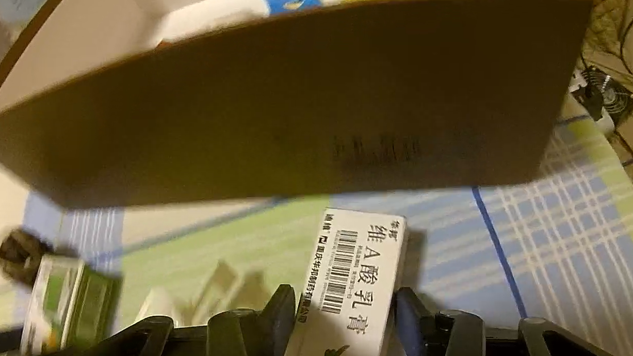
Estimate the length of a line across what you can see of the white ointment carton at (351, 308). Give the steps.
Actual size ≈ 3.0 cm
Edge pixels: (301, 299), (388, 315)
Size in the image = sqrt((388 - 301)^2 + (315 - 299)^2) = 88 px
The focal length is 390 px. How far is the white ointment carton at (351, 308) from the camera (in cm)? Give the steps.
Distance from the camera = focal length * actual size / size in the image = 390 * 3.0 / 88 = 13.3 cm
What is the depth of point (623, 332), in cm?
13.8
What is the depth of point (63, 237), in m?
0.240
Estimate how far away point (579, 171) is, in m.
0.180
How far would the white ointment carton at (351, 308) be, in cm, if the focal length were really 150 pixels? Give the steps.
Distance from the camera = focal length * actual size / size in the image = 150 * 3.0 / 88 = 5.1 cm
